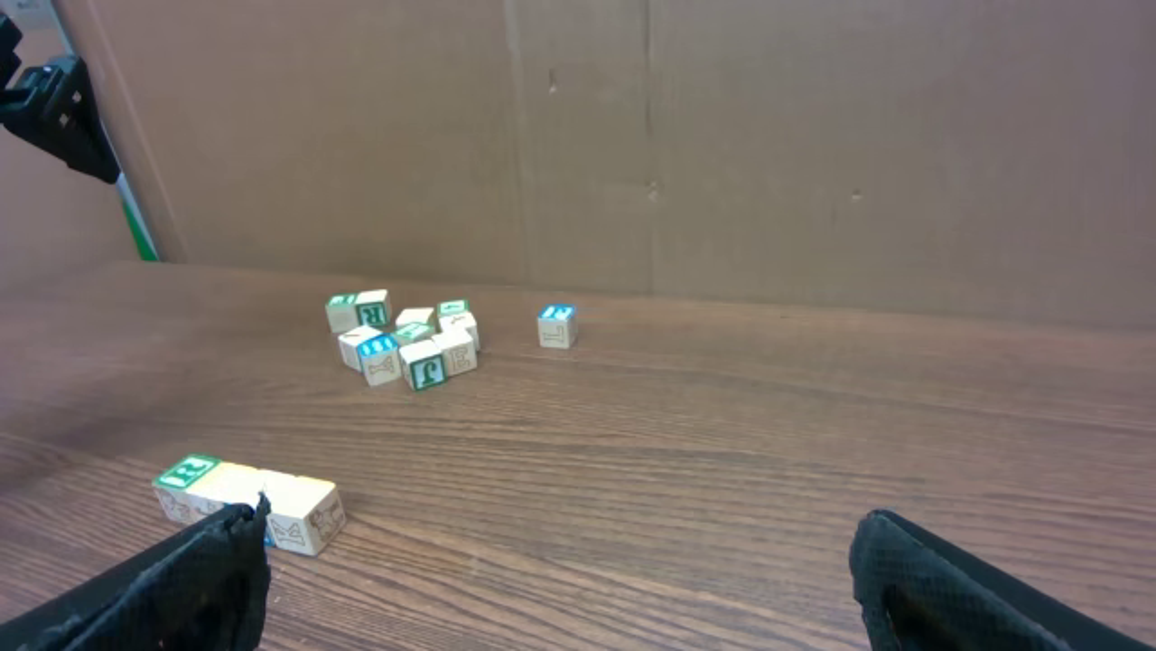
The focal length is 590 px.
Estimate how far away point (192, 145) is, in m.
0.814
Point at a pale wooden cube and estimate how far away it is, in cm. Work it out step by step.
Position in the image: (456, 342)
Edges: (448, 329), (465, 371)
Span in the image = √((465 - 448)² + (371 - 329)²) = 45 px
True span ≈ 4.0 cm
Depth = focal length × true span / span in the image = 590 × 4.0 / 45 = 52.4 cm
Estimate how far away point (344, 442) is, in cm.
44.4
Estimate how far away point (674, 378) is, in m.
0.489
